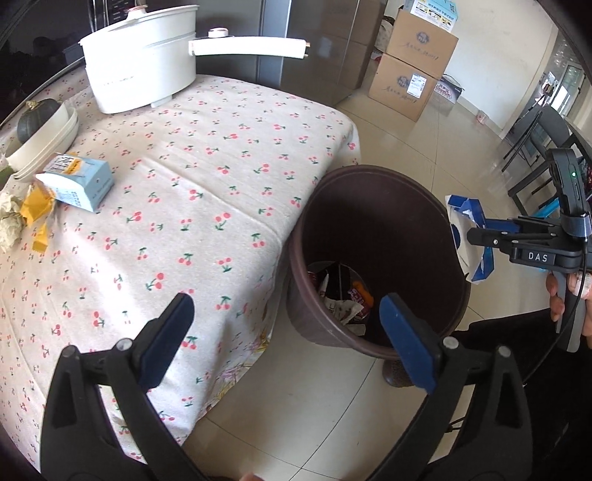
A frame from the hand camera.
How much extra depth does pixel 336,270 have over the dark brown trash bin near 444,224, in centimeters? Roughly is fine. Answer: roughly 13 cm
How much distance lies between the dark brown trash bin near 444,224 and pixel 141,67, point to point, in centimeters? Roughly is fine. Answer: roughly 53 cm
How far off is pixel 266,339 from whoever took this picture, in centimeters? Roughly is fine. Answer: roughly 32 cm
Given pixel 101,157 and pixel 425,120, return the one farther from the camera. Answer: pixel 425,120
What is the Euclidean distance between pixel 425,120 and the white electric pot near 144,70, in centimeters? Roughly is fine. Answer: roughly 144 cm
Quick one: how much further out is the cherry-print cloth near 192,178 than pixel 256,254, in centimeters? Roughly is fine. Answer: roughly 4 cm
